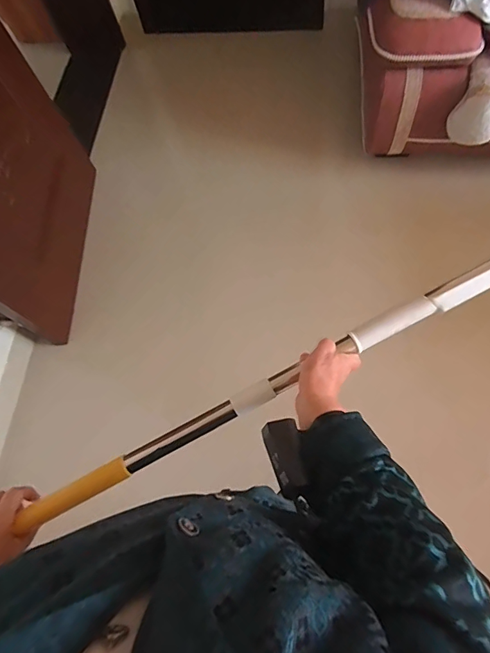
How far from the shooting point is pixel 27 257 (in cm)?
128.8

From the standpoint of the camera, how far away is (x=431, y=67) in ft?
3.92

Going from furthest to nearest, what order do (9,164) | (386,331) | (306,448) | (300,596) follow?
(9,164) > (386,331) > (306,448) > (300,596)

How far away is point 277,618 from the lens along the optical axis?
0.690 ft

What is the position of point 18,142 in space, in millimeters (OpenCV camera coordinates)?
(-624, -518, 1179)

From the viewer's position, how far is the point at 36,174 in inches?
49.41

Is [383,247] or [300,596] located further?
[383,247]

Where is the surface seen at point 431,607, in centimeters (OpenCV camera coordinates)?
(11.7, 17.4, 25.9)

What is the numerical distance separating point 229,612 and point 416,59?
4.758 ft

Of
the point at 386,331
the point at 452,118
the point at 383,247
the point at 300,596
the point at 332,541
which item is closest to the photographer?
the point at 300,596

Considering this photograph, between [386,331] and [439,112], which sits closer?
[386,331]

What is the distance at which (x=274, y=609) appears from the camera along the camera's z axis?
0.709ft

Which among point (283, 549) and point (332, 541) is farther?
point (332, 541)

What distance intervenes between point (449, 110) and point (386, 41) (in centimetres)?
30.8

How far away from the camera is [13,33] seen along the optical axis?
1.71 metres

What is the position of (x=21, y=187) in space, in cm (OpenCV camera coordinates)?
(-62.4, -39.7, 120.5)

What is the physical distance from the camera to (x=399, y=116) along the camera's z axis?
51.99 inches

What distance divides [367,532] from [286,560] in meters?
0.10

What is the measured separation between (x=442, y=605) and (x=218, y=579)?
0.14 meters

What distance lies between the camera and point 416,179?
1.63 m

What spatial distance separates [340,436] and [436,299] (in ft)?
0.82

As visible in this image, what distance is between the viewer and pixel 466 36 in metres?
1.13

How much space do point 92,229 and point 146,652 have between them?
2330 mm
